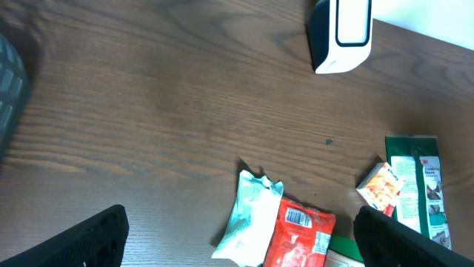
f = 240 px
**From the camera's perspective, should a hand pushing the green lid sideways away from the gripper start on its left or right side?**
Left.

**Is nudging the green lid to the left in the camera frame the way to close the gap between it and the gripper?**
Yes.

